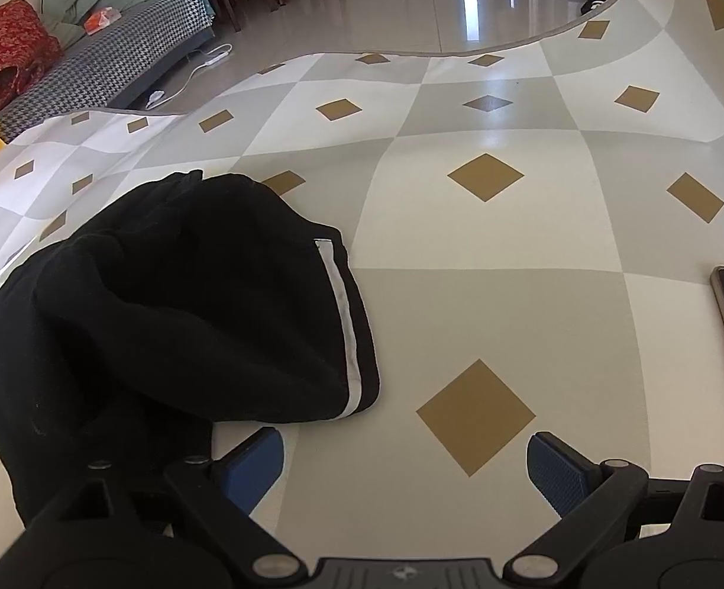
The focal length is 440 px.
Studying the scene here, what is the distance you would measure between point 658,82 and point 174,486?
1.825 feet

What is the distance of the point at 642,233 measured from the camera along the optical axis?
9.95 inches

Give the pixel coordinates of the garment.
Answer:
(176,307)

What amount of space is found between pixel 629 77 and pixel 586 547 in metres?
0.55

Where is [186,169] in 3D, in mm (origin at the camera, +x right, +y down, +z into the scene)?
(-205, -146, 469)

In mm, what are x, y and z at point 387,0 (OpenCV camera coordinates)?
(96, -1574, 1978)

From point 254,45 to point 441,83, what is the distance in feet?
5.24

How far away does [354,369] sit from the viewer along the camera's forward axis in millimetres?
226

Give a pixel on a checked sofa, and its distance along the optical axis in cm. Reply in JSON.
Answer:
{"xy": [111, 70], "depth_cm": 124.7}

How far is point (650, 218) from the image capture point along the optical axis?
260 millimetres

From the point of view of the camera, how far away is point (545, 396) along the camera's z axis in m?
0.20

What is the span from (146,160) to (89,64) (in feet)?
3.58

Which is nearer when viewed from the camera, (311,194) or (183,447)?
(183,447)

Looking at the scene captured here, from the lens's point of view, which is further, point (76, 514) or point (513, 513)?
point (513, 513)

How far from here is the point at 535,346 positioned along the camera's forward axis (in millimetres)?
219

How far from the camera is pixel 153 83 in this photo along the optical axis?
1.52 m

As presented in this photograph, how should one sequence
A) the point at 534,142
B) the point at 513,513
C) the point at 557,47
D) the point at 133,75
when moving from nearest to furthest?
the point at 513,513 < the point at 534,142 < the point at 557,47 < the point at 133,75

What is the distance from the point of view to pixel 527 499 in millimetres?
171

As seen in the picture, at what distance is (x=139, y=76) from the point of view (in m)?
1.41
